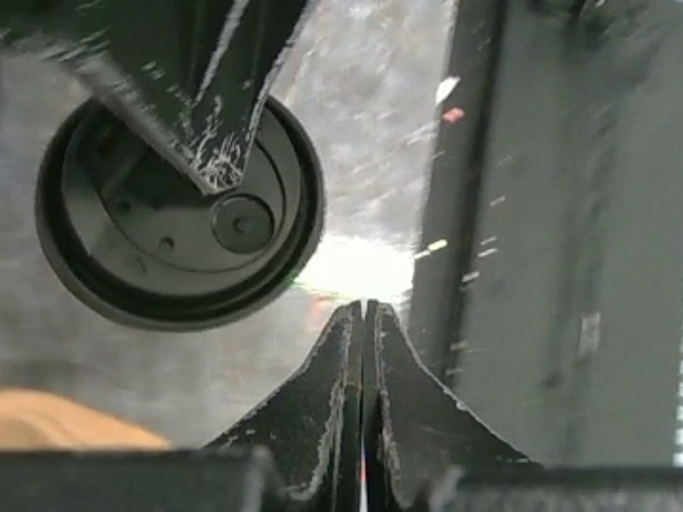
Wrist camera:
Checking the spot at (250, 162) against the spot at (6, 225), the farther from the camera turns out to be the spot at (6, 225).
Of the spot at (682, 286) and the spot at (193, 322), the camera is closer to the spot at (193, 322).
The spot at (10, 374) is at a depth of 31.2 centimeters.
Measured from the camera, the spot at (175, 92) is 17.4 centimeters away.
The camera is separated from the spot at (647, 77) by 37.4 centimeters.
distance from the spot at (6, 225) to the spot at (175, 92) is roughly 18.3 centimeters
